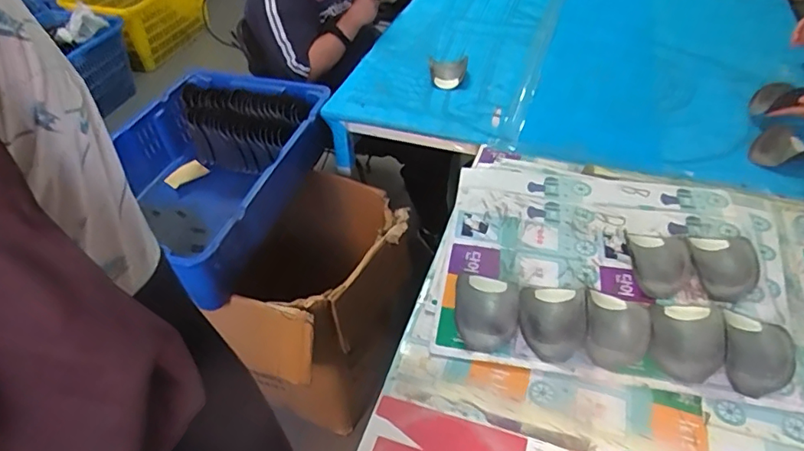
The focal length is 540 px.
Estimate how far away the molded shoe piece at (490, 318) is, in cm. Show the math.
Opposite edges: (485, 276), (485, 353)
Real span ≈ 12.3 cm
Apparent span = 353 − 276 = 77 px
Depth = focal length × real span ÷ apparent span = 540 × 12.3 ÷ 77 = 86.3 cm
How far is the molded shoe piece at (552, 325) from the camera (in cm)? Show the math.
Opposite edges: (552, 287), (552, 363)
Real span ≈ 12.0 cm
Apparent span = 363 − 287 = 76 px
Depth = focal length × real span ÷ apparent span = 540 × 12.0 ÷ 76 = 85.3 cm
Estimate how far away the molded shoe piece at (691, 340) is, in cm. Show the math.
Opposite edges: (686, 305), (686, 383)
Real span ≈ 11.9 cm
Apparent span = 383 − 305 = 78 px
Depth = focal length × real span ÷ apparent span = 540 × 11.9 ÷ 78 = 82.4 cm
